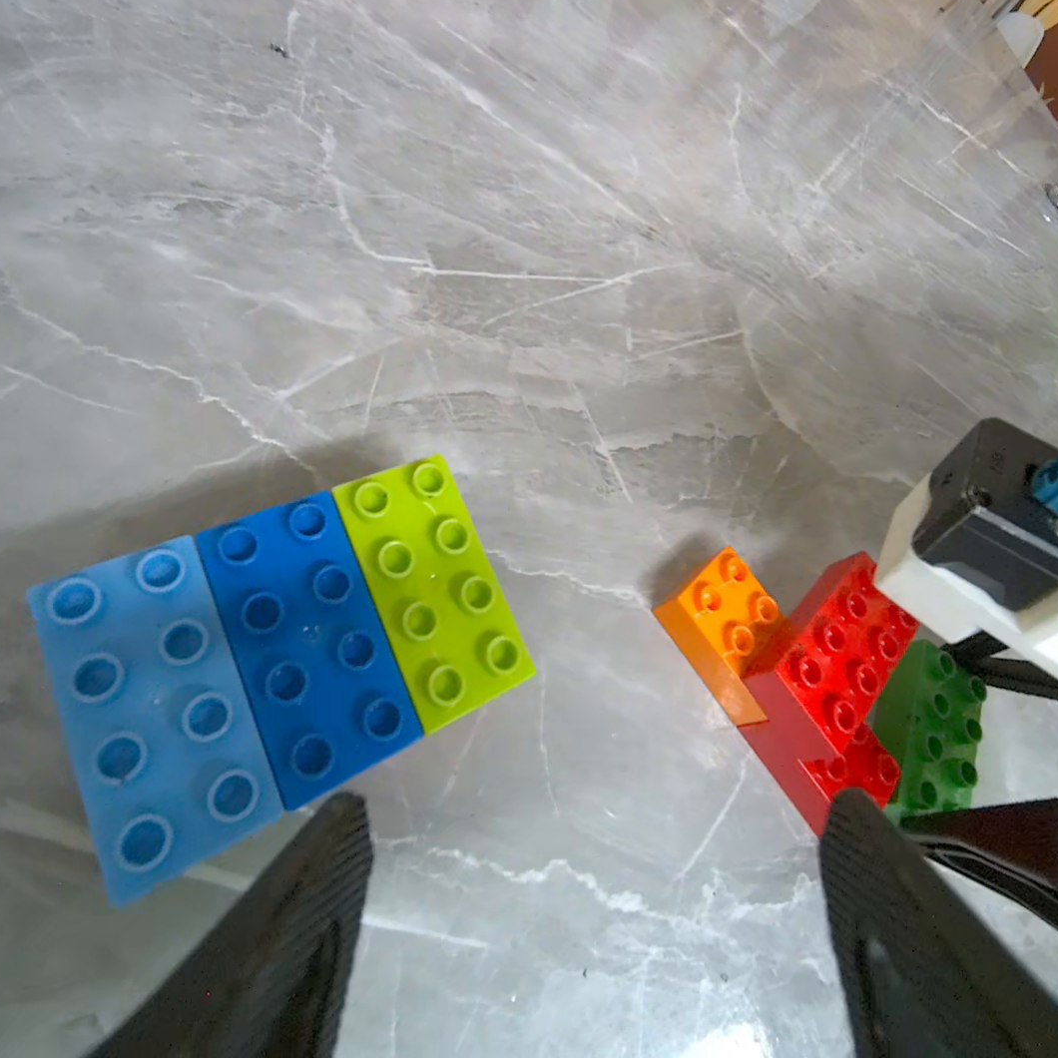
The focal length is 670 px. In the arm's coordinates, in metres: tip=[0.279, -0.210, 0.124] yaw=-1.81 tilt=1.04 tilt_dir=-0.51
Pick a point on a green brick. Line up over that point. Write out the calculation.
Green brick: at (456, 644)
Where the gripper would land: (425, 843)
Offset right in the image ≈ -0.006 m, after correcting for the viewing angle (in raw pixels, the point is right of the landing spot)
Offset up in the image ≈ 0.042 m
Image right, in the arm's axes = (cos(yaw), sin(yaw)) = (cos(-1.81), sin(-1.81)) = (-0.237, -0.972)
Image up, in the arm's axes = (-sin(yaw), cos(yaw)) = (0.972, -0.237)
Move = offset right × image right + offset up × image up = -0.006 × (-0.237, -0.972) + 0.042 × (0.972, -0.237) = (0.042, -0.004) m
Goal = tip + move = (0.279, -0.210) + (0.042, -0.004) = (0.321, -0.214) m
Distance to move = √(0.042² + (-0.004)²) = 0.042 m
Lined up already (within 0.02 m)? 0.042 ≥ 0.02, so no
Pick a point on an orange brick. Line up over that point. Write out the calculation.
Orange brick: at (723, 615)
Where the gripper would land: (425, 843)
Offset right in the image ≈ 0.090 m
Offset up in the image ≈ 0.065 m
Image right, in the arm's axes = (cos(yaw), sin(yaw)) = (cos(-1.81), sin(-1.81)) = (-0.237, -0.972)
Image up, in the arm's axes = (-sin(yaw), cos(yaw)) = (0.972, -0.237)
Move = offset right × image right + offset up × image up = 0.090 × (-0.237, -0.972) + 0.065 × (0.972, -0.237) = (0.042, -0.103) m
Goal = tip + move = (0.279, -0.210) + (0.042, -0.103) = (0.321, -0.313) m
Distance to move = √(0.042² + (-0.103)²) = 0.111 m
Lined up already (within 0.02 m)? 0.111 ≥ 0.02, so no
